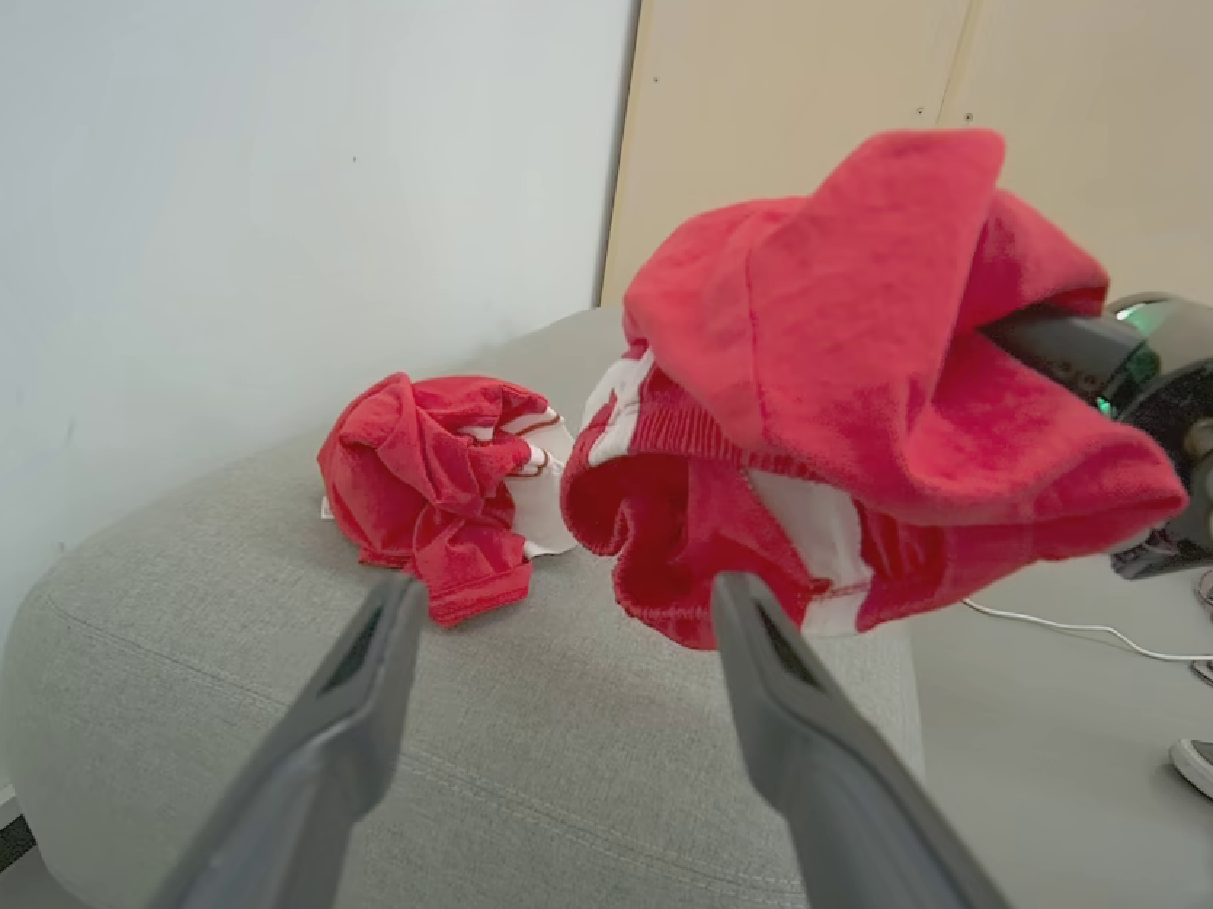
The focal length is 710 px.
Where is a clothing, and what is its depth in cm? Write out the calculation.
Location: (442, 454)
Opposite edges: (363, 394), (534, 556)
Size in pixels = √((534 − 363)² + (556 − 394)²) = 236 px
Actual size ≈ 13.3 cm
Distance from the camera = focal length × actual size / size in pixels = 710 × 13.3 / 236 = 40.0 cm
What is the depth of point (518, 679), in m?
0.36
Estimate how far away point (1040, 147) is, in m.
1.10
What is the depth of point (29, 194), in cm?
46.9
